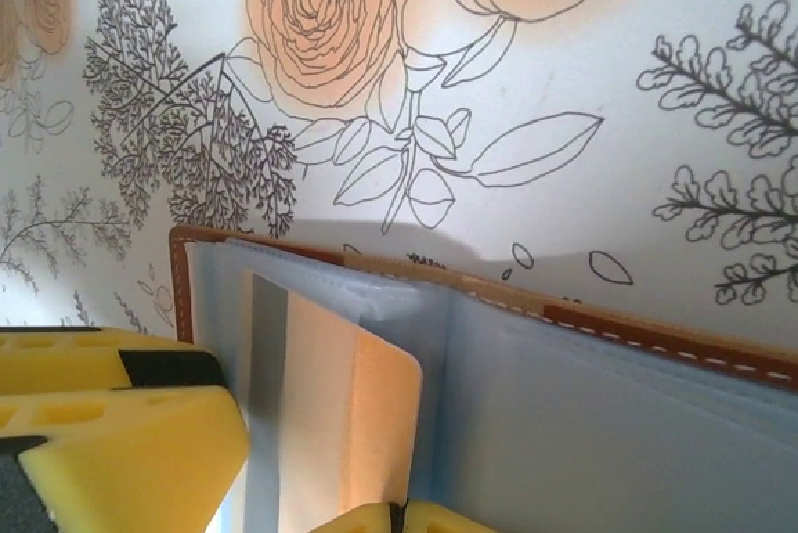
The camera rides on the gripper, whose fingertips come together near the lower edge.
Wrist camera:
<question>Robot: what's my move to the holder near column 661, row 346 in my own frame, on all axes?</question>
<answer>Right 3.6cm, up 3.8cm, back 0.4cm.</answer>
